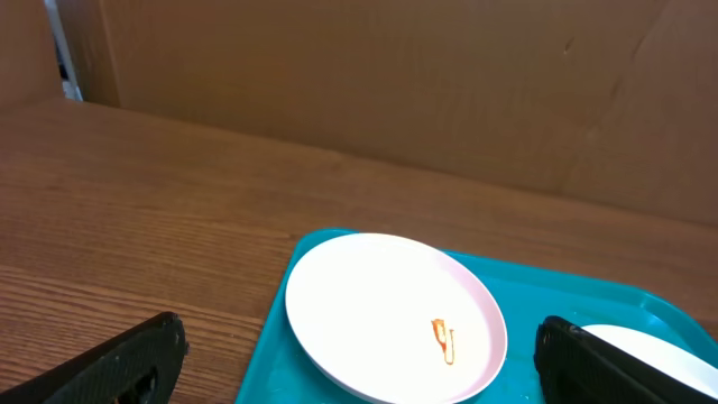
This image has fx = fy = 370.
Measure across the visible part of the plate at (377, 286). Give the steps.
True size ≈ 17.8 cm
Opposite edges: (288, 318), (503, 318)
Size in the image = 503 − 288 = 215 px
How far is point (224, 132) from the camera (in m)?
0.586
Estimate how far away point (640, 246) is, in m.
0.499
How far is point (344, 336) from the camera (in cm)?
28.9
